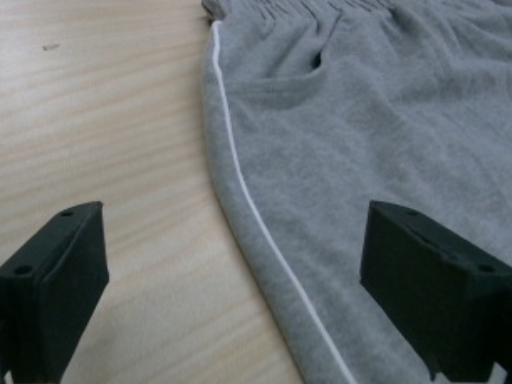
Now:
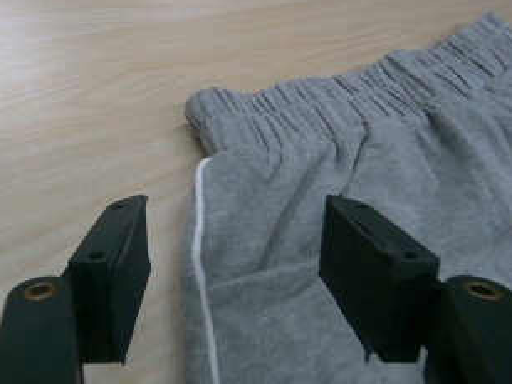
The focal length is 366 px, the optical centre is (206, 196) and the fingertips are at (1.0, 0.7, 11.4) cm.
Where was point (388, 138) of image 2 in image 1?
[357, 18]
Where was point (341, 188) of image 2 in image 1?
[320, 45]
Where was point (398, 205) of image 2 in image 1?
[368, 69]
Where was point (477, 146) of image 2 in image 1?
[431, 33]
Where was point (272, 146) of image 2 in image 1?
[268, 18]
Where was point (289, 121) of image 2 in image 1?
[281, 7]
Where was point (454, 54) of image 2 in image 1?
out of view
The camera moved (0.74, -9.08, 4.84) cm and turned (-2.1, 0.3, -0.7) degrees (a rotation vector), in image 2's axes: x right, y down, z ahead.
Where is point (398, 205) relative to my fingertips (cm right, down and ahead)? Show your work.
Same point in image 1: (368, 69)
Lens distortion: small
Without the rotation = (368, 69) rotated by (2.1, -0.3, 0.7) degrees = (370, 56)
Disparity in y = 56 - 205 = -149 px
Pixels from centre = 56 - 196 = -140 px
Depth = (focal length * move down - pixels from centre * move ahead) / disparity = (366 * (-9.08) - (-140) * 4.84) / (-149) = (-3323.28 - (-677.6)) / (-149) = -2645.68 / (-149) = 17.8 cm
Right of the camera = (x - centre x) * depth / focal length = (398 - 206) * 17.8 / 366 = 9.3 cm
Down from the camera = (y - centre y) * depth / focal length = (205 - 196) * 17.8 / 366 = 0.4 cm
Offset = (right, down, depth) - fingertips = (9.3, 0.4, 17.8) - (1.0, 0.7, 11.4) = (8.3, -0.3, 6.4) cm
Between the fingers? no
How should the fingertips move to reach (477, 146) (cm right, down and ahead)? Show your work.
Same point in image 1: (431, 33)
Lens distortion: small
Without the rotation = (431, 33) rotated by (2.1, -0.3, 0.7) degrees = (434, 20)
Disparity in y = 20 - 146 = -126 px
Pixels from centre = 20 - 196 = -176 px
Depth = (focal length * move down - pixels from centre * move ahead) / disparity = (366 * (-9.08) - (-176) * 4.84) / (-126) = (-3323.28 - (-851.84)) / (-126) = -2471.44 / (-126) = 19.6 cm
Right of the camera ≈ 14.7 cm
Down from the camera ≈ -2.7 cm
Offset = (right, down, depth) - fingertips = (14.7, -2.7, 19.6) - (1.0, 0.7, 11.4) = (13.7, -3.4, 8.2) cm
Between the fingers? no
